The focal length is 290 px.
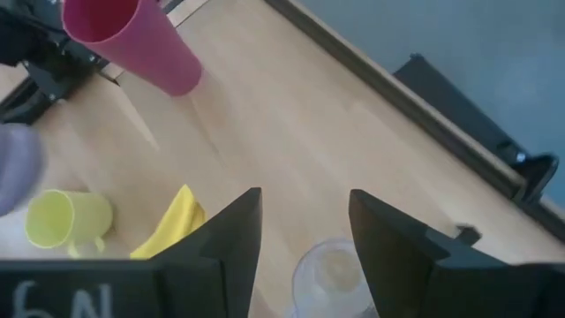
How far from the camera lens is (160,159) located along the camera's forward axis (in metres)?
0.515

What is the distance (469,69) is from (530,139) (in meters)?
0.392

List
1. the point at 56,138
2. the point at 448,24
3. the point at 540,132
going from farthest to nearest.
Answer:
the point at 448,24
the point at 540,132
the point at 56,138

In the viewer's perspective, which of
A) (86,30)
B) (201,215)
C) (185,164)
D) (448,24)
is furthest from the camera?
(448,24)

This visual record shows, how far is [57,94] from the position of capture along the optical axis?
549mm

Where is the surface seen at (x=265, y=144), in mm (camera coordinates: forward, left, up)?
(328, 21, 18)

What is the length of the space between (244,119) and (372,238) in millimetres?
274

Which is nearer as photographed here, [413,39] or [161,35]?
[161,35]

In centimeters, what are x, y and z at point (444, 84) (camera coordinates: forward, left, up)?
(80.4, -45.7, 21.4)

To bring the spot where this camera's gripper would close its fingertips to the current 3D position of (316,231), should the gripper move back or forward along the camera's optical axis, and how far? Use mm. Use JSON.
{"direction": "forward", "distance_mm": 190}

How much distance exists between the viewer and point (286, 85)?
0.336 meters

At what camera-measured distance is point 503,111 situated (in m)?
1.234

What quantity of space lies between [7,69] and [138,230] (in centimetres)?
48.6

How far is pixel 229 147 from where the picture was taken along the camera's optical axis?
337 millimetres

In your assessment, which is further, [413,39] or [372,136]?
[413,39]

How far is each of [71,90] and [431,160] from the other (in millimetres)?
671

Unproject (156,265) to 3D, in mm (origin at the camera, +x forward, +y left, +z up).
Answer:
(35, 16, -13)

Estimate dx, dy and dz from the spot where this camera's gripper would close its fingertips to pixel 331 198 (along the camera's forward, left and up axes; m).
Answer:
(0.194, -0.040, -0.022)

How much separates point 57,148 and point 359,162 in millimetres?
586

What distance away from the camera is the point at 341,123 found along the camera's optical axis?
0.316m

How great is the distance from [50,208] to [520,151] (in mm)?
995

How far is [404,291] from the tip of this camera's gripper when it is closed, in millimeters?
47

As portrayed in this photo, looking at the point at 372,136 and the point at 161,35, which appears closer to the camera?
the point at 161,35

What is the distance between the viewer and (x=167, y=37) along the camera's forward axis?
0.904ft

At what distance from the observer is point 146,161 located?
51.9 centimetres

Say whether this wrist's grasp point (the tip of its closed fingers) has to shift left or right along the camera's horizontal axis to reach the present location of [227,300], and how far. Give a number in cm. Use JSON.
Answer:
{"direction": "left", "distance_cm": 2.3}

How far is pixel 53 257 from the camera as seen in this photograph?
0.515 meters
